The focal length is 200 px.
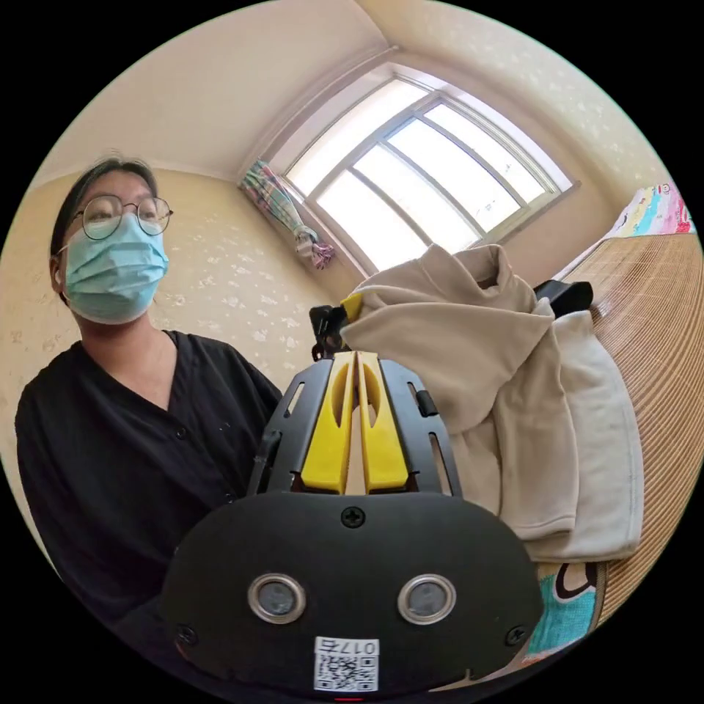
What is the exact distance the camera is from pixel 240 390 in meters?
0.374

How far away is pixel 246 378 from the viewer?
38.9cm

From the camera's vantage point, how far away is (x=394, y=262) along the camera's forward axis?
73.47 inches
